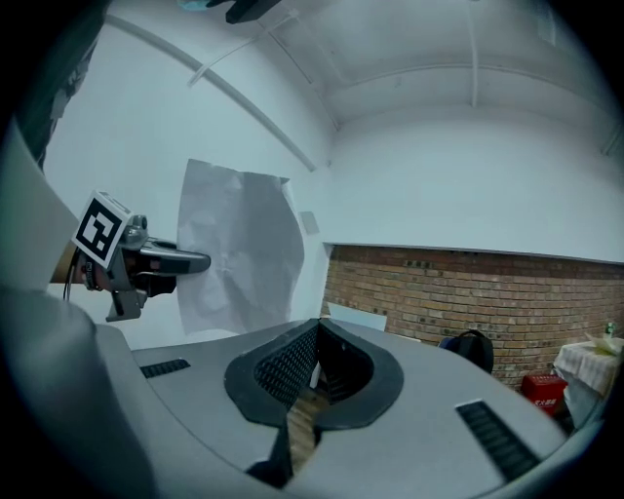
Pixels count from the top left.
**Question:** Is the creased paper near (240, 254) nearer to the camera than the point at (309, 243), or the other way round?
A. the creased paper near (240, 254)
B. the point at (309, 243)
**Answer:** A.

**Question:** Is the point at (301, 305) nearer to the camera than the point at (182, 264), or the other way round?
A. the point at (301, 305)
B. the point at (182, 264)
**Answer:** B.

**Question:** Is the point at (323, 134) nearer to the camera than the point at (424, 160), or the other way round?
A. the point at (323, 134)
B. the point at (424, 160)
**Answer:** B.

